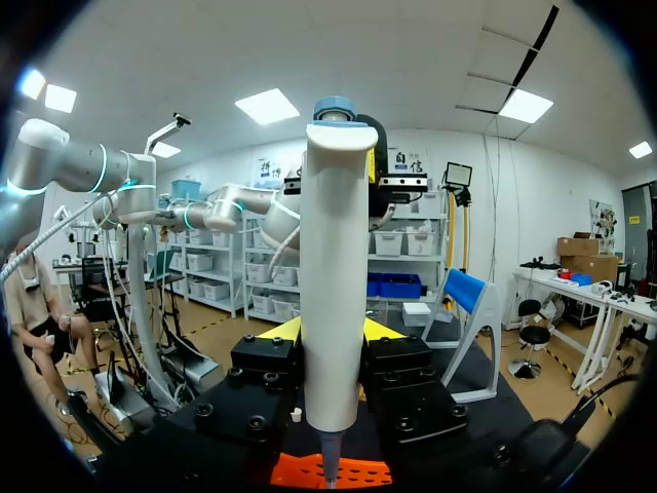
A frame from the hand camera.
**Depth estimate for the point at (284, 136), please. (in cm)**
298.6 cm

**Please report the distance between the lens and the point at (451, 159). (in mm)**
2412 mm

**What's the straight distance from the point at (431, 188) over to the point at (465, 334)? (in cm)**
252.0 cm

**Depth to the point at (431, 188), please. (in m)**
2.485 m

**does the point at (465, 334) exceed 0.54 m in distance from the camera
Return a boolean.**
False

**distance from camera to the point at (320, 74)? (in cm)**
164.1 cm

